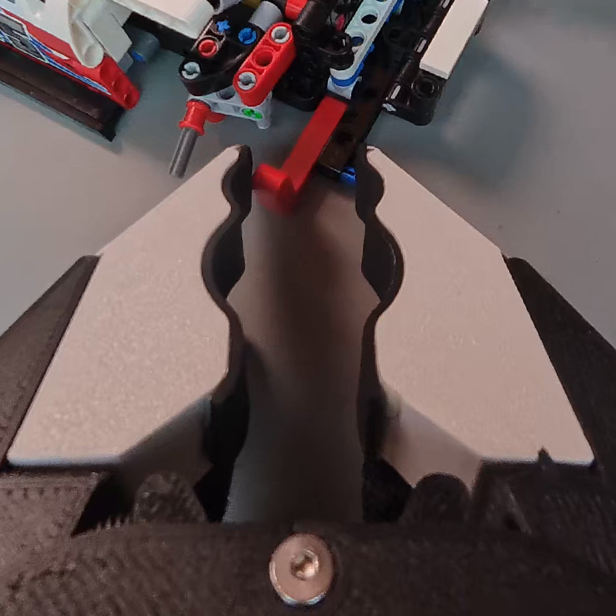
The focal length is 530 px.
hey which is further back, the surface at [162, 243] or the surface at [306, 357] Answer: The surface at [306, 357].
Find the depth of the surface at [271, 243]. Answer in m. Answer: 0.154 m.
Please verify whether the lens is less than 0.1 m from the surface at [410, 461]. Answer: Yep.
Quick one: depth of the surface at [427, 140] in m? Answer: 0.151 m.
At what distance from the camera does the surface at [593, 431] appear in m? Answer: 0.071 m.
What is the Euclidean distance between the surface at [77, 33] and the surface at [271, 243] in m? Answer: 0.078 m.
